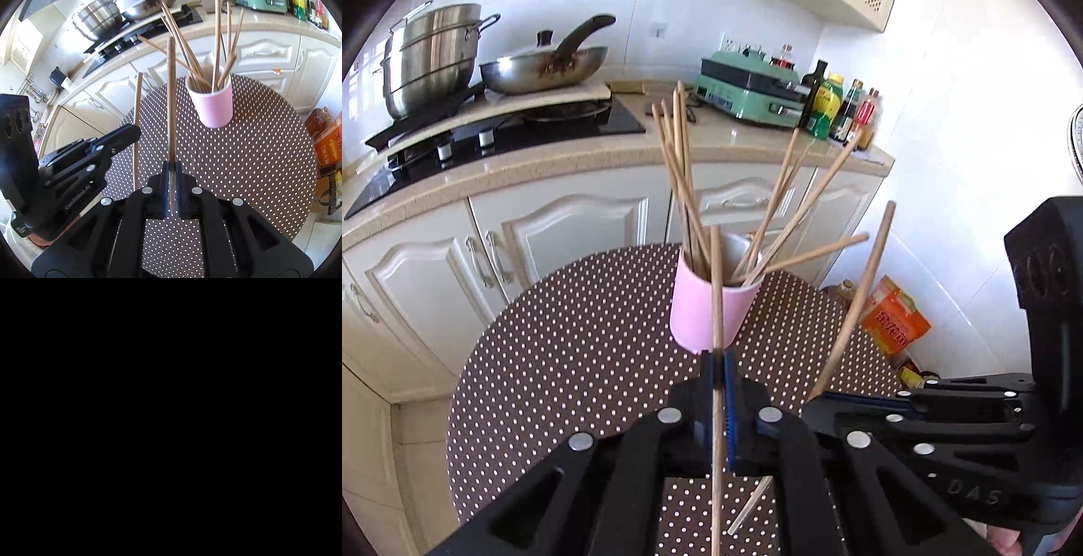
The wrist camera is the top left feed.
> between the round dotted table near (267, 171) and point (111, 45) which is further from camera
My answer is point (111, 45).
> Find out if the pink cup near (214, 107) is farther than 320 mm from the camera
nope
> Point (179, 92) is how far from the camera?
I'd say 369 mm.
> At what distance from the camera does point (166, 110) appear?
Point (166, 110) sits about 356 mm away.
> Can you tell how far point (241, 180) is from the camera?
209 mm from the camera.
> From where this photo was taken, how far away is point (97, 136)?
It's about 1195 mm away.
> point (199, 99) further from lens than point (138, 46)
nope
